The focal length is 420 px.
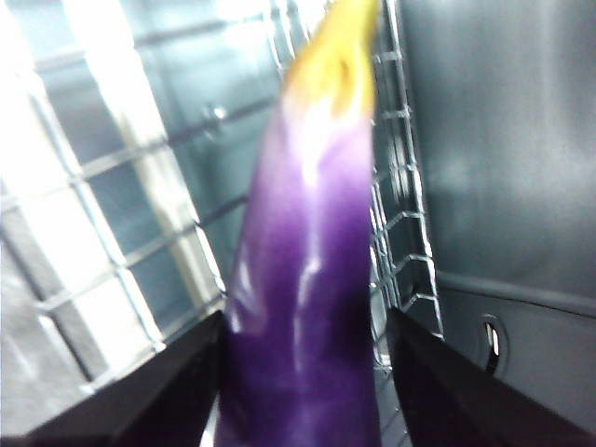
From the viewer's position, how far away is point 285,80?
103mm

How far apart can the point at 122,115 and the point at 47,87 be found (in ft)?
0.088

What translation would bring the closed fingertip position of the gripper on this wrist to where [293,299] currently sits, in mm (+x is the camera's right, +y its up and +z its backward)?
(-4, 11, 23)

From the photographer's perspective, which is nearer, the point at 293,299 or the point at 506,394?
the point at 506,394

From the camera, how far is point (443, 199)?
0.823 feet

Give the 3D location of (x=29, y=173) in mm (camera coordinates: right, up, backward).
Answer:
(-99, 17, -151)

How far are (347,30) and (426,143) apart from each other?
0.504 feet

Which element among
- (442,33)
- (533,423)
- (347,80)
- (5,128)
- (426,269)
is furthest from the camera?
(426,269)

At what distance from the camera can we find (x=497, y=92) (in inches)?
8.36

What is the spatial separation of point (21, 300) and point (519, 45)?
0.780ft

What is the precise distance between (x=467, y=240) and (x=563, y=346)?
0.285ft

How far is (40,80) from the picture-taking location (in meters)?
0.150

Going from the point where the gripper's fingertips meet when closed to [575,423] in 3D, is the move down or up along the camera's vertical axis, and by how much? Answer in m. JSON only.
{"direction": "down", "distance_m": 0.100}

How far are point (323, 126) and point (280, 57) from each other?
138 mm

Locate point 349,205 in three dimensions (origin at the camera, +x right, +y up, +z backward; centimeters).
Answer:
(1.1, 0.4, -10.2)

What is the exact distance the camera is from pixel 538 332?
0.850 ft

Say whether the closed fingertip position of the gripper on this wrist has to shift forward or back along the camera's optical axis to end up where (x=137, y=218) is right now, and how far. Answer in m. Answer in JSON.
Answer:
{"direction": "forward", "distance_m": 0.058}

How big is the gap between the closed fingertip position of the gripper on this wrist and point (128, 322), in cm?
10.1

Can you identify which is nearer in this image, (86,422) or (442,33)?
(86,422)

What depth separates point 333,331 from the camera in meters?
0.103

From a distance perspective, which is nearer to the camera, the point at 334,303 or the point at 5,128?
the point at 334,303

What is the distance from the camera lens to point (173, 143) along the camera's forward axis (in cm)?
18.6

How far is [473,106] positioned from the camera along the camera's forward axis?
0.220m

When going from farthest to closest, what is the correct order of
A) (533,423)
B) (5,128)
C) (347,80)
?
(5,128), (347,80), (533,423)

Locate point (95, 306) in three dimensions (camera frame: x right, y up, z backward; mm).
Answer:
(-86, -35, -174)

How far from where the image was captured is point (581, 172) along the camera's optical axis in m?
0.210

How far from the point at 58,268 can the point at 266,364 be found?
0.105 meters
